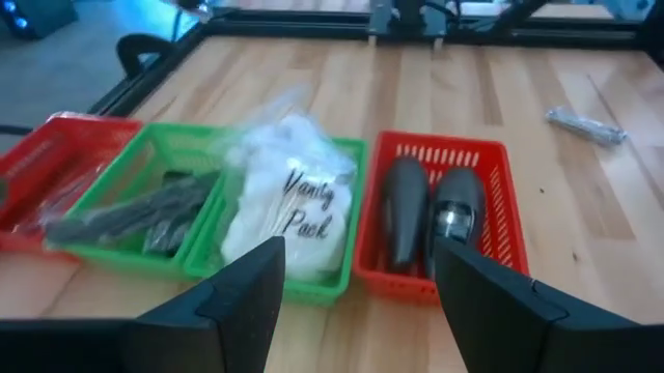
[request] The red bin @ x=443, y=151 sideways from the fingers: how far?
[A] 9 cm right
[B] 9 cm left
[reply] A
[request] Is the dark grey oblong bottle @ x=405, y=185 right of the gripper or left of it?
[A] right
[B] left
[reply] A
[request] Teleop check — nudging the hand 24 cm forward, would it still be short of the dark grey oblong bottle @ x=405, y=185?
[A] No
[B] Yes
[reply] A
[request] How far ahead, along the approach direction, is the red bin @ x=443, y=151 from the gripper fingers?
[A] 12 cm
[B] 21 cm
[reply] B
